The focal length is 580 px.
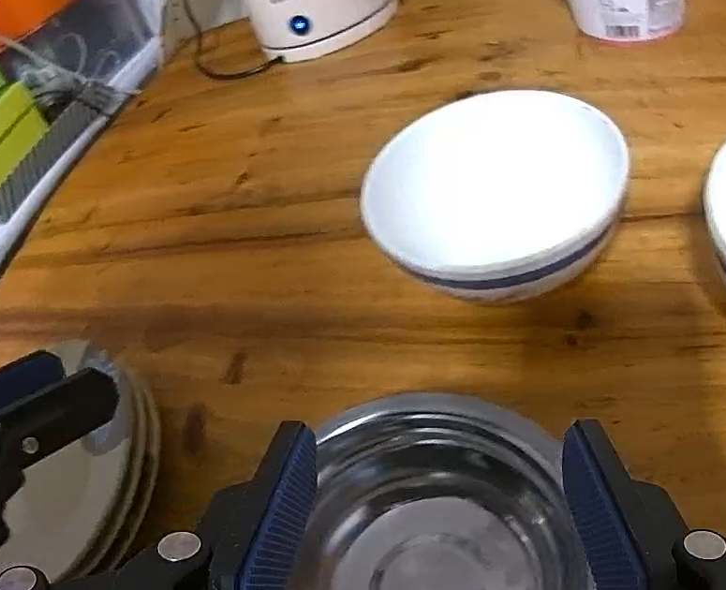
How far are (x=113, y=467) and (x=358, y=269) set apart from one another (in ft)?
0.529

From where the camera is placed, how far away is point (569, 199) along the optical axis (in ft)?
0.790

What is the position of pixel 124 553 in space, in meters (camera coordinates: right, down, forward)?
(-0.114, 0.119, 0.233)

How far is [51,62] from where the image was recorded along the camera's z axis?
2.150ft

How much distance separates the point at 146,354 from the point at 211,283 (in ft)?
0.194

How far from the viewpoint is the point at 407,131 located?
262mm

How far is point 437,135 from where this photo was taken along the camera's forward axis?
0.260 metres

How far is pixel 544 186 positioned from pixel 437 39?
0.852 ft

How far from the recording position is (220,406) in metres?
0.282

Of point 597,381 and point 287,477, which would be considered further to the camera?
point 597,381

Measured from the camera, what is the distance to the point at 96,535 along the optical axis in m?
0.221

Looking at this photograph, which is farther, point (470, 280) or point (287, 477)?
point (470, 280)

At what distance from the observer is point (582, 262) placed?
0.204m

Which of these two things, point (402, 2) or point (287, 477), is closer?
point (287, 477)

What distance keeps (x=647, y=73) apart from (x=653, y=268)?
17.2 centimetres

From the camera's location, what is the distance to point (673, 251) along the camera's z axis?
24.0 cm

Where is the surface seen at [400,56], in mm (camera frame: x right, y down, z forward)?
(28, -198, 450)

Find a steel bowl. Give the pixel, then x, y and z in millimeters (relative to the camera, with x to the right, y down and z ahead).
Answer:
(426, 575), at (21, 102, 191)
